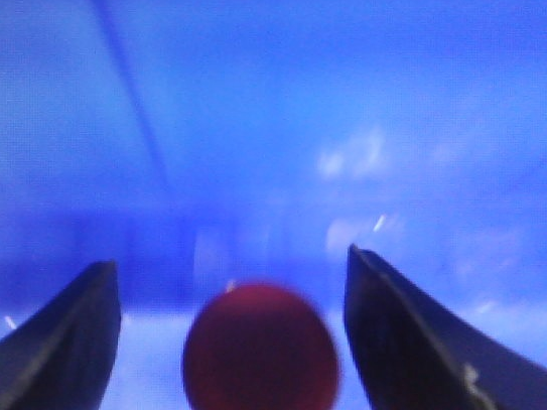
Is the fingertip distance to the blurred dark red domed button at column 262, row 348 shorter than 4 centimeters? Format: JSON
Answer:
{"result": true}
